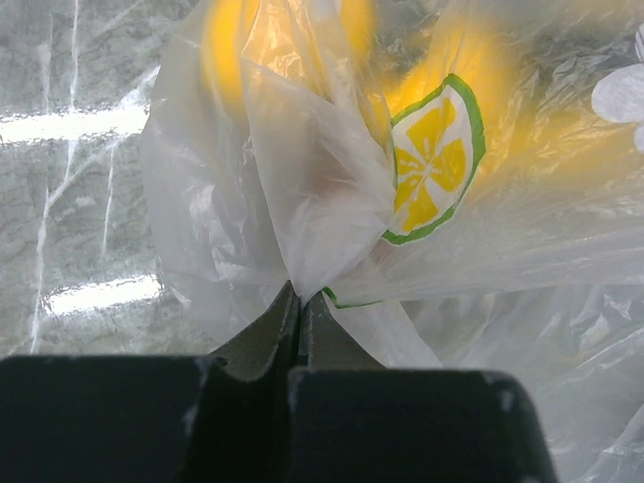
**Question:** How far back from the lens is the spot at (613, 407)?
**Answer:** 11.3 in

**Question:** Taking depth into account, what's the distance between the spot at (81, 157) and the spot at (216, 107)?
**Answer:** 3.0 in

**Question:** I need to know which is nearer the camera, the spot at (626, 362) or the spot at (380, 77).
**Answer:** the spot at (380, 77)

